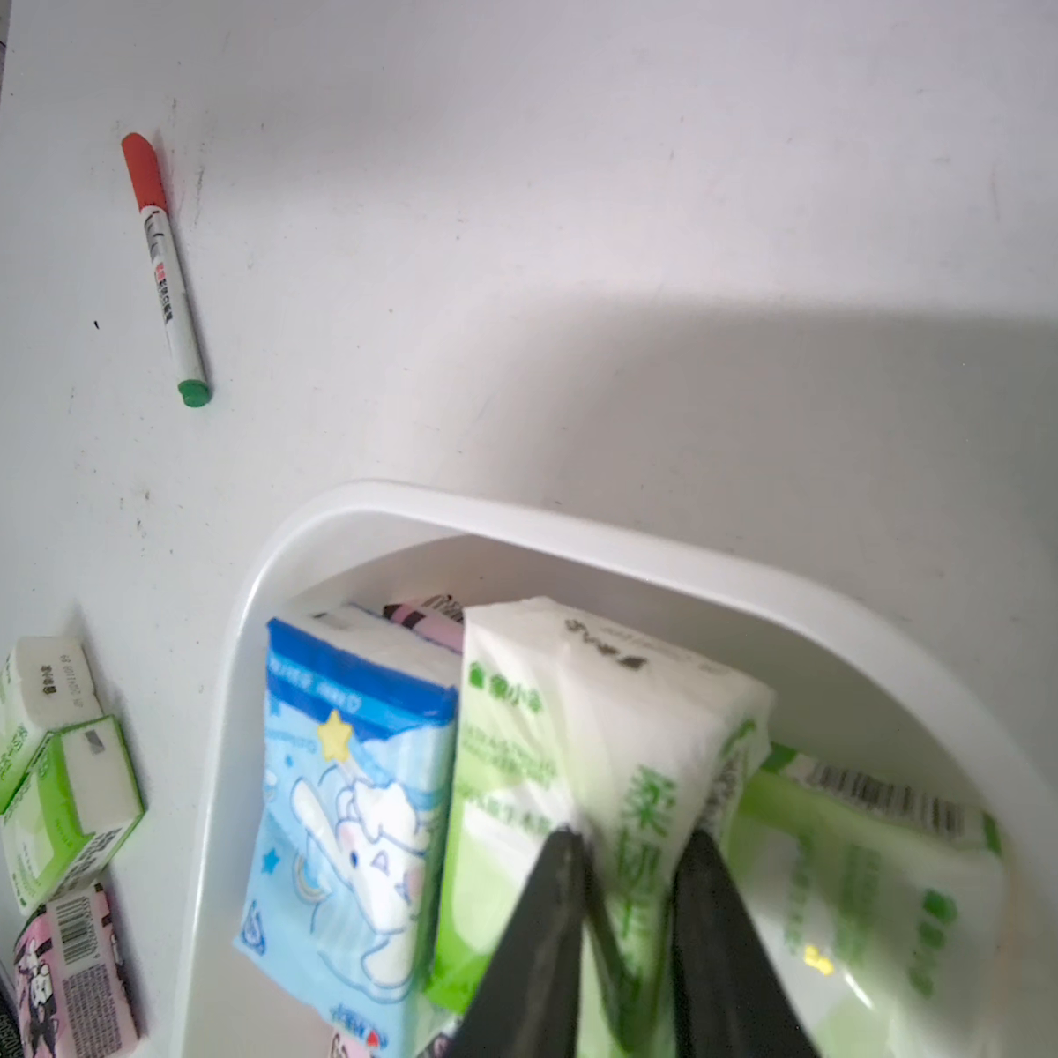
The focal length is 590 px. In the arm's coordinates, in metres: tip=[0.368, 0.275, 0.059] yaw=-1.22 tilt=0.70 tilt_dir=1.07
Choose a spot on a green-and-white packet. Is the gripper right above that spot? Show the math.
Green-and-white packet: pixel (590, 715)
Going straight down, the gripper lands at: (724, 765)
Offset right in the image ≈ 0.001 m
Offset up in the image ≈ 0.024 m
Image right, in the arm's axes = (cos(yaw), sin(yaw)) = (cos(-1.22), sin(-1.22)) = (0.344, -0.939)
Image up, in the arm's axes = (-sin(yaw), cos(yaw)) = (0.939, 0.344)
Move = offset right * image right + offset up * image up = 0.001 * (0.344, -0.939) + 0.024 * (0.939, 0.344) = (0.023, 0.007) m
Target = tip + move = (0.368, 0.275) + (0.023, 0.007) = (0.391, 0.282) m
Distance to move = sqrt(0.023^2 + 0.007^2) = 0.024 m
Lined up (within 0.02 m)? 0.024 >= 0.02, so no
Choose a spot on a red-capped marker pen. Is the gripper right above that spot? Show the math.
Red-capped marker pen: pixel (165, 265)
Going straight down, the gripper lands at: (724, 765)
Offset right in the image ≈ -0.251 m
Offset up in the image ≈ 0.164 m
Image right, in the arm's axes = (cos(yaw), sin(yaw)) = (cos(-1.22), sin(-1.22)) = (0.344, -0.939)
Image up, in the arm's axes = (-sin(yaw), cos(yaw)) = (0.939, 0.344)
Move = offset right * image right + offset up * image up = -0.251 * (0.344, -0.939) + 0.164 * (0.939, 0.344) = (0.068, 0.292) m
Target = tip + move = (0.368, 0.275) + (0.068, 0.292) = (0.436, 0.567) m
Distance to move = sqrt(0.068^2 + 0.292^2) = 0.300 m
Lined up (within 0.02 m)? 0.300 >= 0.02, so no
